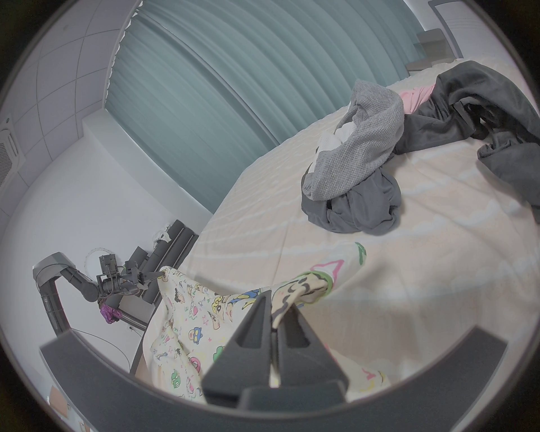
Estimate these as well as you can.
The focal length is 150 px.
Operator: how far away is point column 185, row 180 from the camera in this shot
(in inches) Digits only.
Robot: 75.2
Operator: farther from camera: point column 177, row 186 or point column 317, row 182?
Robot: point column 177, row 186
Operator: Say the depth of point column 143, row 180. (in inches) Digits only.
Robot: 64.2
